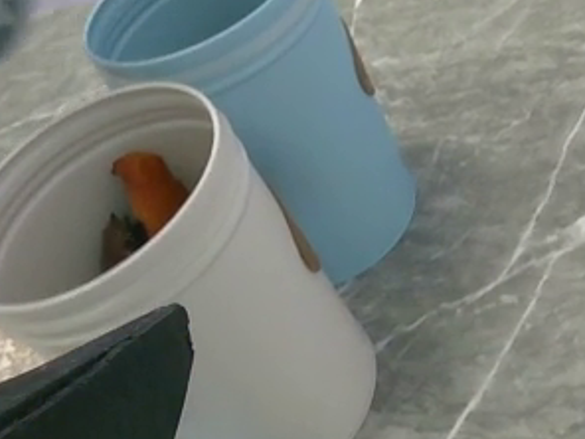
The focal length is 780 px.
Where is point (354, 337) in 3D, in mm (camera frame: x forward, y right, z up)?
(356, 29, -54)

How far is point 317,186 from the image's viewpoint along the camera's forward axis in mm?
374

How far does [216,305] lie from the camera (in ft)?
0.91

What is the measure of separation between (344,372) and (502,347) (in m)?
0.07

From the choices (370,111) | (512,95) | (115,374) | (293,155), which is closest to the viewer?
(115,374)

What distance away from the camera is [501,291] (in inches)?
14.47

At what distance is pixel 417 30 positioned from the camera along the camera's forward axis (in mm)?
535

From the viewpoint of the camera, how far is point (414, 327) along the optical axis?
0.38 meters

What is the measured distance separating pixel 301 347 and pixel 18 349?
0.740 feet

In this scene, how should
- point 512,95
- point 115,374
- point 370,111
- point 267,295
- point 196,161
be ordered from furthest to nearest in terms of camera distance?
1. point 512,95
2. point 370,111
3. point 196,161
4. point 267,295
5. point 115,374

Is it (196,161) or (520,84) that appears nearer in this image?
(196,161)

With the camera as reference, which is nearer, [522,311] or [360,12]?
[522,311]

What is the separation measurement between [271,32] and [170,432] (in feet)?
0.69

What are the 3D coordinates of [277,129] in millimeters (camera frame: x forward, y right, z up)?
(346, -6, 39)

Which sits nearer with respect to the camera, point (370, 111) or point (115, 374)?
point (115, 374)

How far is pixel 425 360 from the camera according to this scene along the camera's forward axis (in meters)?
0.36

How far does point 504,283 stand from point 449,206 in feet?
0.21

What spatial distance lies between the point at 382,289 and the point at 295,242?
0.10 metres

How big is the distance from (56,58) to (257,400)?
0.50 m

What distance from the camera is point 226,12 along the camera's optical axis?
0.41 metres

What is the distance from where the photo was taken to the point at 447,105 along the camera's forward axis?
1.548ft

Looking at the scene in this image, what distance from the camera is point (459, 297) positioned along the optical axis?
37.6cm

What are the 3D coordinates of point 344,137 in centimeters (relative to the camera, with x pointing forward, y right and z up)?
(36.9, 2.5, 3.9)
